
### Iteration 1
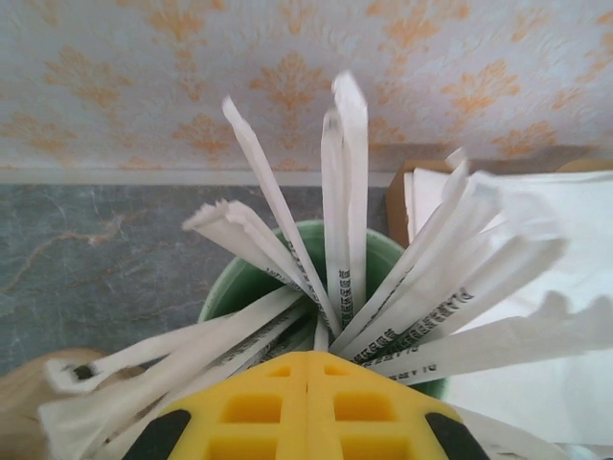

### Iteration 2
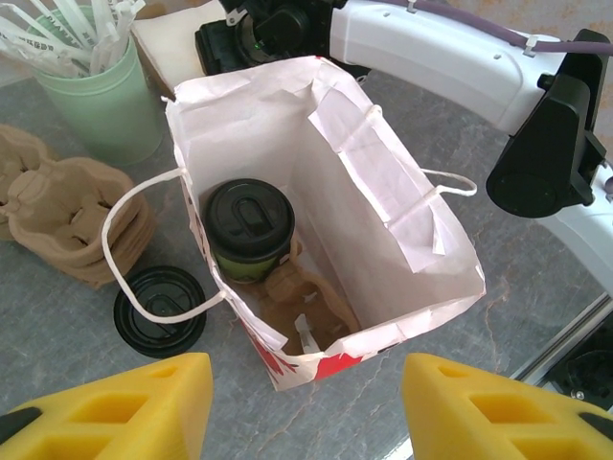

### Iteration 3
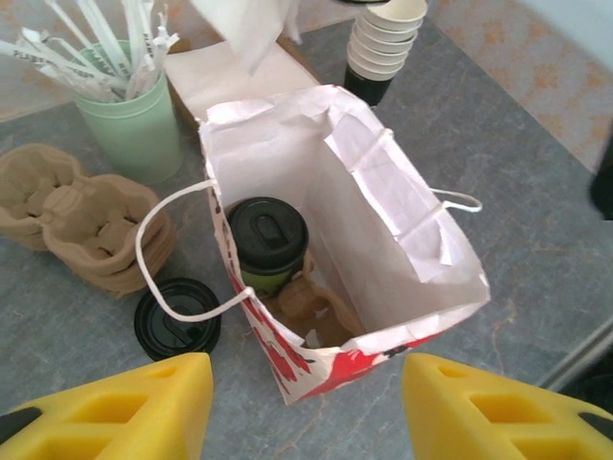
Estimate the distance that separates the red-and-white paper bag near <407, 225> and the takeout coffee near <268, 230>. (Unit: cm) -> Close to 14.4 cm.
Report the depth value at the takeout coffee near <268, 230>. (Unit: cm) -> It's about 37.6 cm away.
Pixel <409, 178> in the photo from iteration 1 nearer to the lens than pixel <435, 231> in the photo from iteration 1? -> No.
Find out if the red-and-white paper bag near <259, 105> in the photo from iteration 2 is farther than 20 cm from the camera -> Yes.
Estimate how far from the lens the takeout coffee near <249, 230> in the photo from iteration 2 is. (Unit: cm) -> That's 34.5 cm.
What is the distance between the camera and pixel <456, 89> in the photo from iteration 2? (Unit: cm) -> About 30.6 cm.
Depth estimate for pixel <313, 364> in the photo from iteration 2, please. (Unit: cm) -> The depth is 20.3 cm.
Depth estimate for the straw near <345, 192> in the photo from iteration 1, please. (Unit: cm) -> Roughly 14.0 cm.
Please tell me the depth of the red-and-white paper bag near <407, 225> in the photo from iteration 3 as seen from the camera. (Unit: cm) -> 28.8 cm from the camera.
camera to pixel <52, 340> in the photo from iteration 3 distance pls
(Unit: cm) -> That's 43.2 cm.
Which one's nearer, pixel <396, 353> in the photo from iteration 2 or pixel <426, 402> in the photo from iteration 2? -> It looks like pixel <426, 402> in the photo from iteration 2 is nearer.
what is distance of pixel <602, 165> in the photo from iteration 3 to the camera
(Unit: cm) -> The depth is 28.4 cm.
